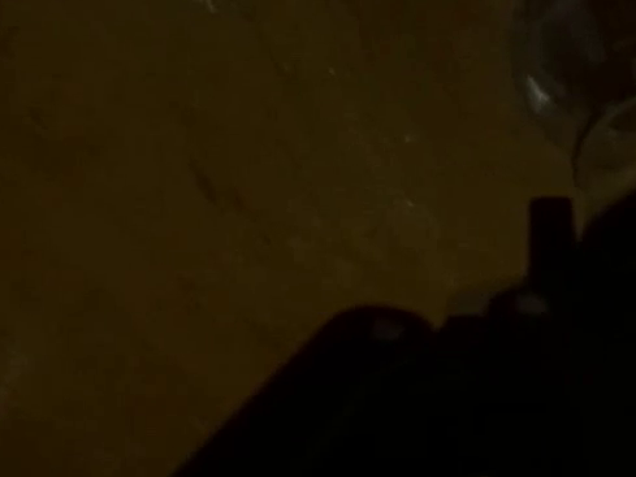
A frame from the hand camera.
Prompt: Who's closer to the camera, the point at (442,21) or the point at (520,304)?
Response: the point at (520,304)

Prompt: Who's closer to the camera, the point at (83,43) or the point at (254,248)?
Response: the point at (83,43)

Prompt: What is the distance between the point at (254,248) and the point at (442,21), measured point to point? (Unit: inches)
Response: The distance is about 5.6 in.

